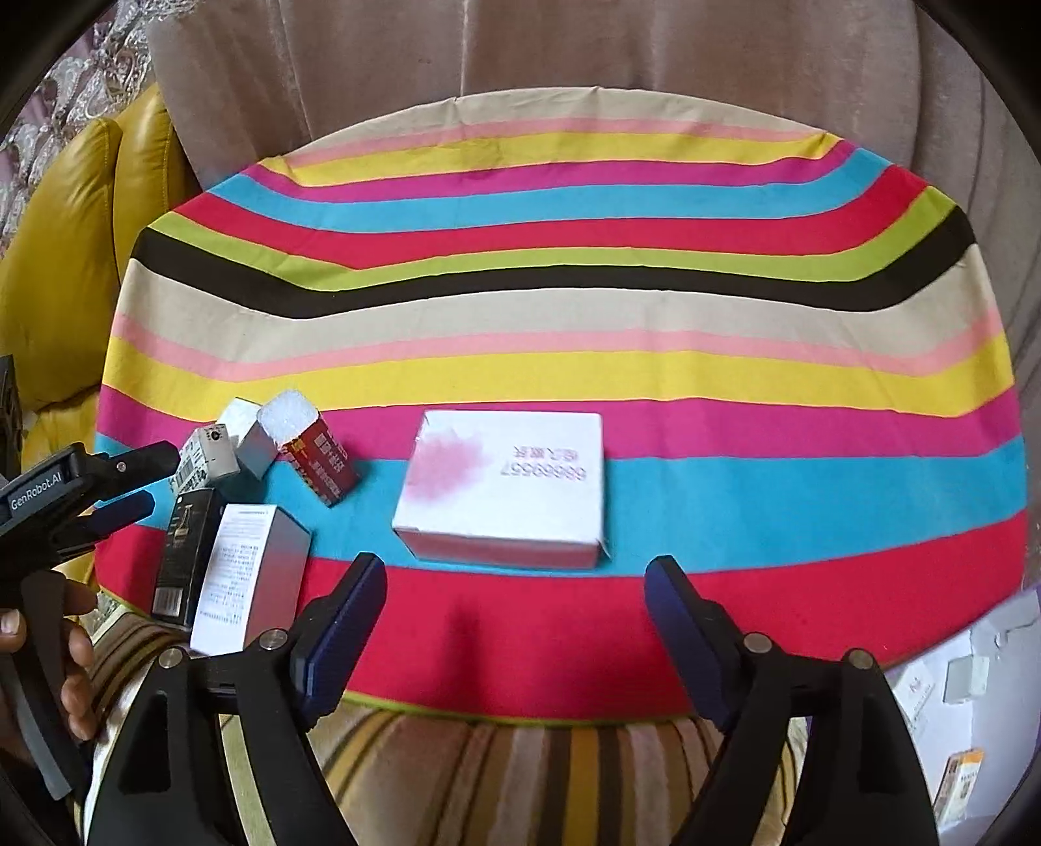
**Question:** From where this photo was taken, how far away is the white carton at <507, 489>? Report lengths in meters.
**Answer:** Around 0.163 meters.

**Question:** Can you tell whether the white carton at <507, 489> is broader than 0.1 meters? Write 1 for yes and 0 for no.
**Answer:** 0

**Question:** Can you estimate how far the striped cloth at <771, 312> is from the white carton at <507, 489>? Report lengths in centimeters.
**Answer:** Around 27.6 centimeters.

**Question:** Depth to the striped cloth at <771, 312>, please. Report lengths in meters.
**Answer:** Around 0.272 meters.

